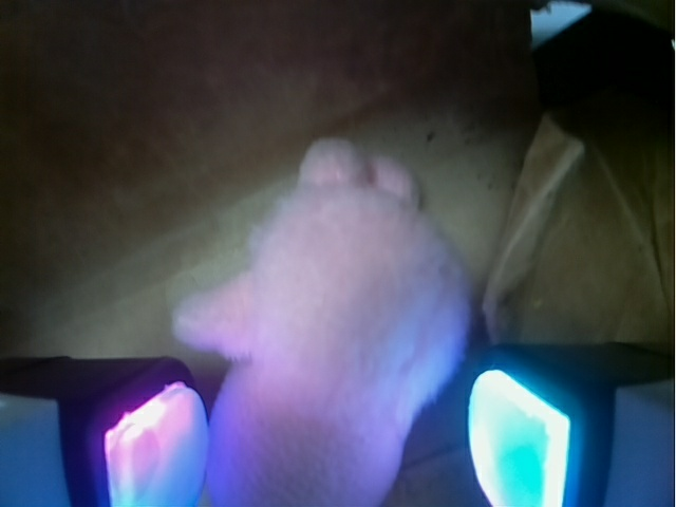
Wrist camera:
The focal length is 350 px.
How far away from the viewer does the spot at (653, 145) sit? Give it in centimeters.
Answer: around 6.9 cm
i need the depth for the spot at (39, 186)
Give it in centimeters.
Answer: around 7.8 cm
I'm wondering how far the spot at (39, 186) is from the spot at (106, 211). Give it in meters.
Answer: around 0.016 m
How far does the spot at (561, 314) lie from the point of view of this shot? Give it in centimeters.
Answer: around 7.5 cm
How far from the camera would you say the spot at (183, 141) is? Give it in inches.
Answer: around 3.2 in
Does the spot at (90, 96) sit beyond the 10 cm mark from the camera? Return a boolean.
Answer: false
